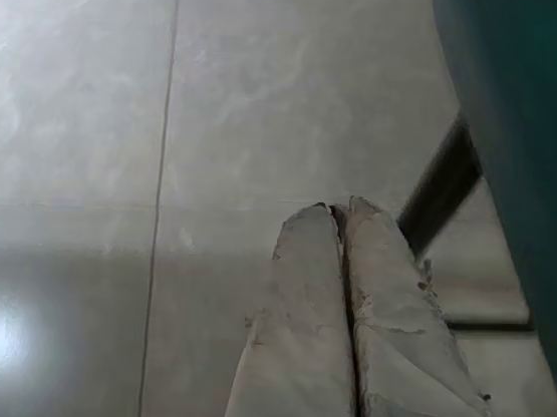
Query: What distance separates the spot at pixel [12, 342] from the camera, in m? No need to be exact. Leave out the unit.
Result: 0.82
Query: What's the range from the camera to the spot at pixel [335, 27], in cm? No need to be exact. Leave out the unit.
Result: 128
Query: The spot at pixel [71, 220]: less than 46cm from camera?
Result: No.
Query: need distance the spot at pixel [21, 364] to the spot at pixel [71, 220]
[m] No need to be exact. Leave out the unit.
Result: 0.23
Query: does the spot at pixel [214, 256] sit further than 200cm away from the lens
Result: No.
